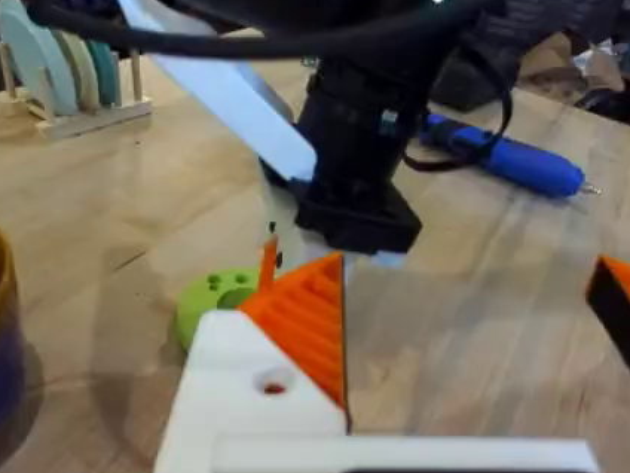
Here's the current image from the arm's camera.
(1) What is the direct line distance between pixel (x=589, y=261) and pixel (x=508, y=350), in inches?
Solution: Best guess: 7.1 inches.
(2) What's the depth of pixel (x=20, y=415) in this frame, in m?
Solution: Around 0.307 meters.
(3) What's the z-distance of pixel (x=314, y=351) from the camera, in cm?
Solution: It's about 12.3 centimeters away.
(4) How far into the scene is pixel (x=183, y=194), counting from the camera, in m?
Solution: Somewhere near 0.507 meters.
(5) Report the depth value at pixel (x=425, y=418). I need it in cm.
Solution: Depth: 34.0 centimeters.
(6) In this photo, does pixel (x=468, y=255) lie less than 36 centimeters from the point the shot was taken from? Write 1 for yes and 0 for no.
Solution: 0
